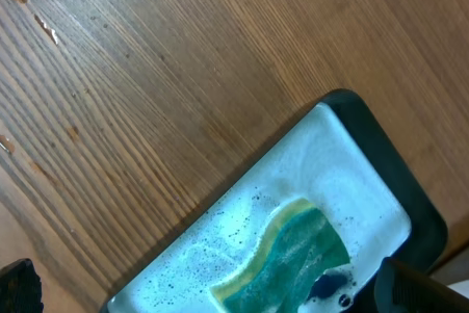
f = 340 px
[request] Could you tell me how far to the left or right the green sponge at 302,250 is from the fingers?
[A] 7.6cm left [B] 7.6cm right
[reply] B
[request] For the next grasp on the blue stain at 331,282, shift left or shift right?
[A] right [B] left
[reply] A
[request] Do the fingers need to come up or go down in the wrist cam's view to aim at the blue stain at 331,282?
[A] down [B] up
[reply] A
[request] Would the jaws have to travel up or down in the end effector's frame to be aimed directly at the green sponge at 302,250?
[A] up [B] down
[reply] B
